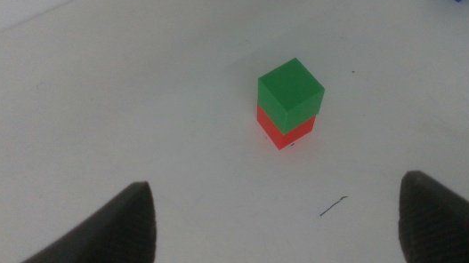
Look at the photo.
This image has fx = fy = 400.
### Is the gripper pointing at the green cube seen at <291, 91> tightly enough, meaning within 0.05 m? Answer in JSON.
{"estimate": false}

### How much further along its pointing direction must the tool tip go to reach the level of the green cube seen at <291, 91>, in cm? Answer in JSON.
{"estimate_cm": 28.1}

